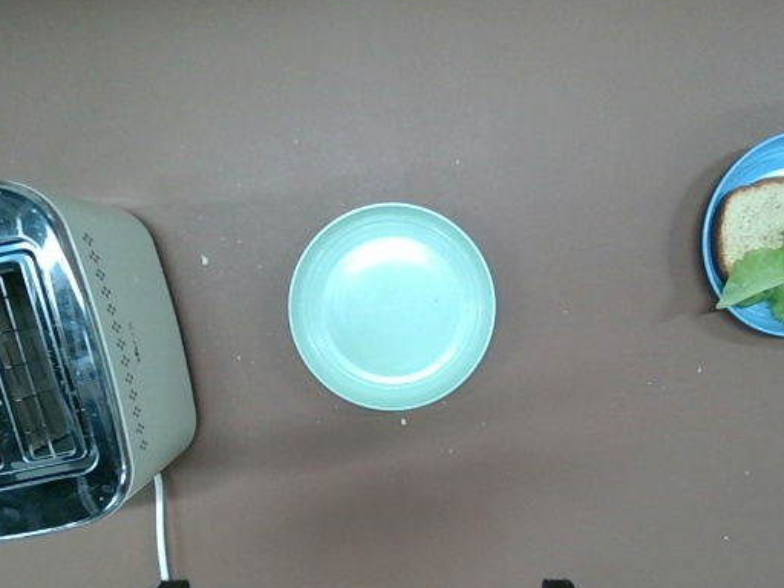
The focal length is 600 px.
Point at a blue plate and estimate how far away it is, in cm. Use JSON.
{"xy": [392, 299], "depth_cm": 58.6}
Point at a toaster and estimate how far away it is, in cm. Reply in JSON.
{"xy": [52, 277], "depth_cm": 40.0}
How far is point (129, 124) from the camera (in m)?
0.557
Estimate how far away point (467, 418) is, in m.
0.615
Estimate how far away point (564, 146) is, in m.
0.577
